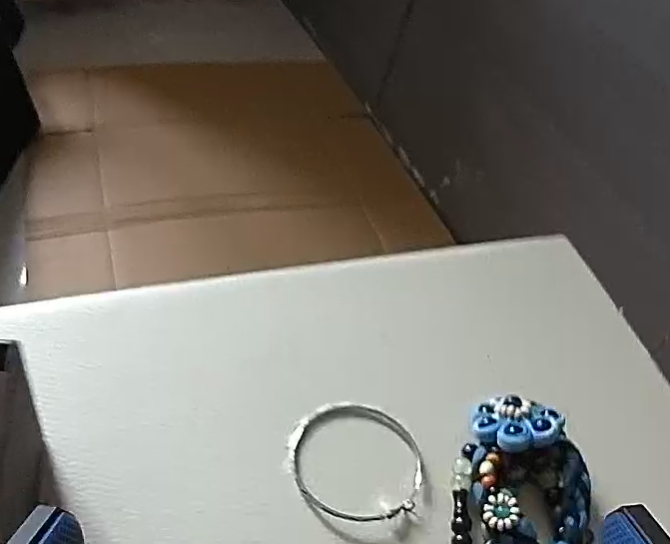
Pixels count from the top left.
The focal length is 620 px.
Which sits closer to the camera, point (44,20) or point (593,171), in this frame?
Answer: Point (593,171)
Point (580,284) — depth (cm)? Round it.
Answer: 33 centimeters
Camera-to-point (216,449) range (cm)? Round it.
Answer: 22 centimeters
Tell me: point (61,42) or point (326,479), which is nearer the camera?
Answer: Point (326,479)
